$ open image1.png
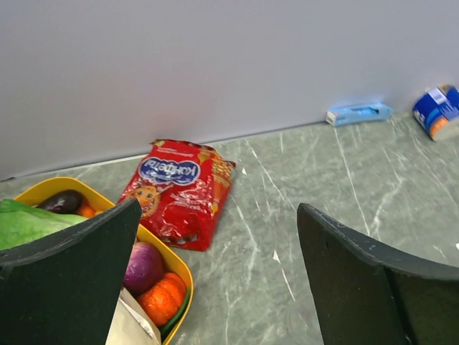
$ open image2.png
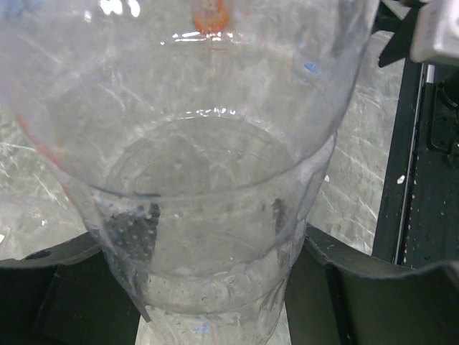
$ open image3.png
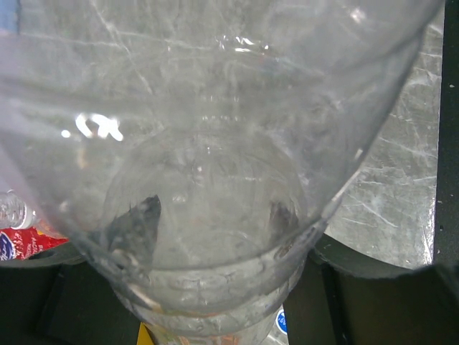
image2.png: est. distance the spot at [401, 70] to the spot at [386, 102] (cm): 7.1
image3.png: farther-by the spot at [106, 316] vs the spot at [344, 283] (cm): 2.3
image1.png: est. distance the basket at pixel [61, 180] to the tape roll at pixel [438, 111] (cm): 82.3
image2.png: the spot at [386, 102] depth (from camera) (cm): 41.3
